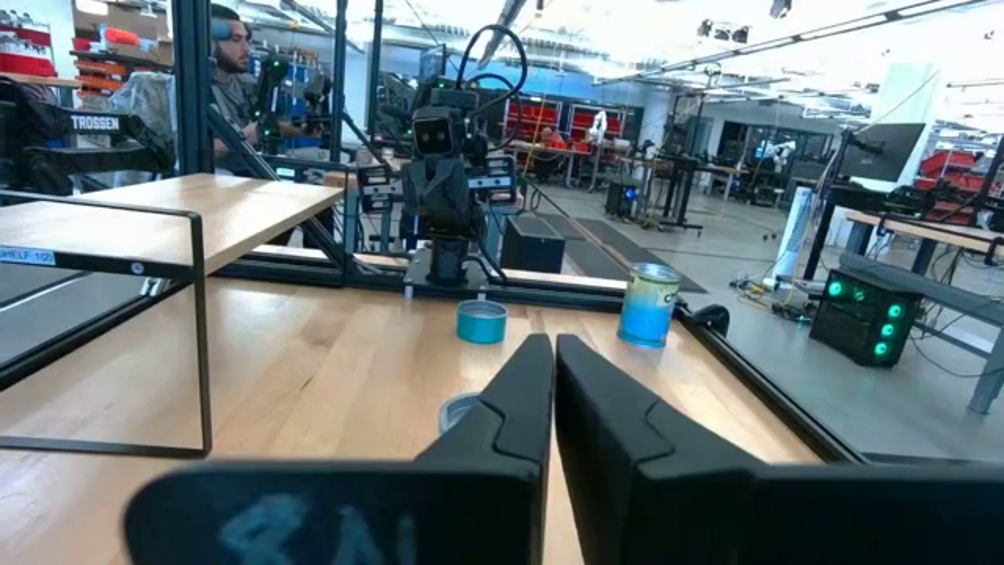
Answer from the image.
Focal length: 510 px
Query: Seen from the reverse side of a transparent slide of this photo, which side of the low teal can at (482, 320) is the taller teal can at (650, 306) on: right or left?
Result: left
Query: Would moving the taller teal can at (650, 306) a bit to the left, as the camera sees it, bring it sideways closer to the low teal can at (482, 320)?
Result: yes
